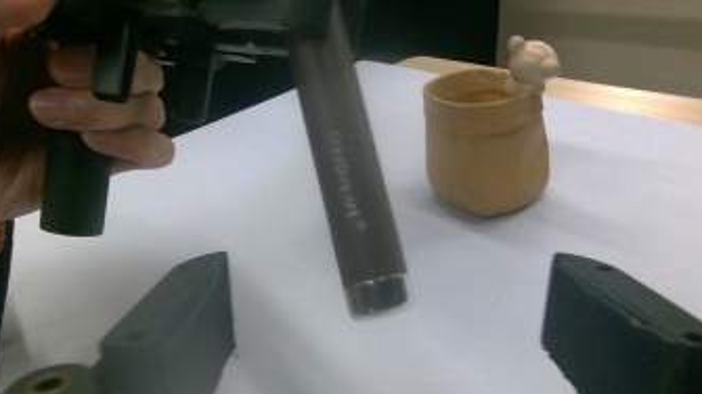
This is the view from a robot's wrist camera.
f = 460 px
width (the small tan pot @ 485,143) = 76mm
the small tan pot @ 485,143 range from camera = 279mm
